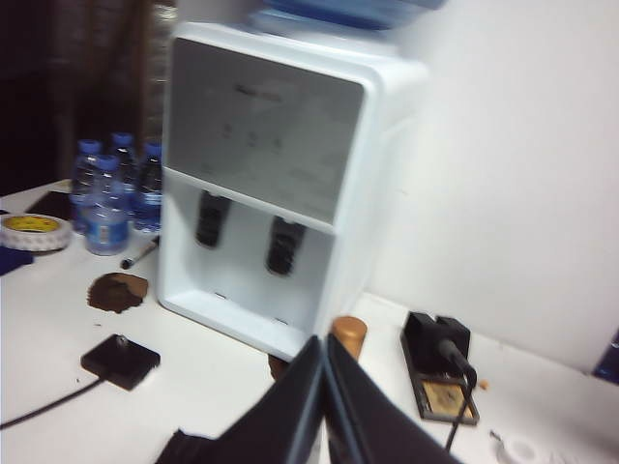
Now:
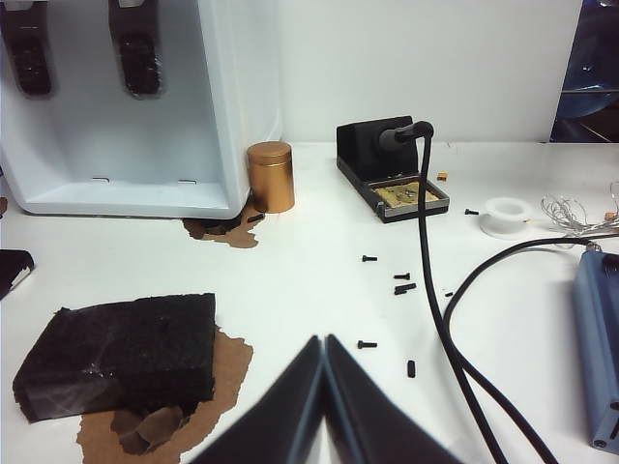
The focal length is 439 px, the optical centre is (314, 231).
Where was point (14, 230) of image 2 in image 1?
[151, 320]
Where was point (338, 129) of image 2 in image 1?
[411, 314]
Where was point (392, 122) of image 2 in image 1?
[454, 331]
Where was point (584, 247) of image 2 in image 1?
out of view
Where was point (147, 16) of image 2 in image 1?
[297, 230]
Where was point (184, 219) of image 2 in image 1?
[269, 355]
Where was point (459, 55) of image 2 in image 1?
[530, 282]
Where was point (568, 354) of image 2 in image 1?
out of view
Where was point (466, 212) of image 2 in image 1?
[490, 433]
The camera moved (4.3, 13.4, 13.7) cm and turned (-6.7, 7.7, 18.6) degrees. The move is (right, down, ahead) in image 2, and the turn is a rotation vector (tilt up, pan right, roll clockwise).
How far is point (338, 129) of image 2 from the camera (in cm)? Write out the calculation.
Same point in image 1: (411, 314)
Lens distortion: small
Corrected for the turn = (411, 314) rotated by (6.7, -7.7, -18.6) degrees = (363, 237)
Disparity in y = 237 - 129 = 108 px
Pixels from centre = 237 - 231 = 6 px
Depth = (focal length * move down - pixels from centre * move ahead) / disparity = (439 * 13.4 - 6 * 13.7) / 108 = (5882.6 - 82.2) / 108 = 5800.4 / 108 = 53.7 cm
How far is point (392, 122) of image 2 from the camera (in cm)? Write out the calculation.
Same point in image 1: (454, 331)
Lens distortion: small
Corrected for the turn = (454, 331) rotated by (6.7, -7.7, -18.6) degrees = (406, 239)
Disparity in y = 239 - 122 = 117 px
Pixels from centre = 239 - 231 = 8 px
Depth = (focal length * move down - pixels from centre * move ahead) / disparity = (439 * 13.4 - 8 * 13.7) / 117 = (5882.6 - 109.6) / 117 = 5773 / 117 = 49.3 cm
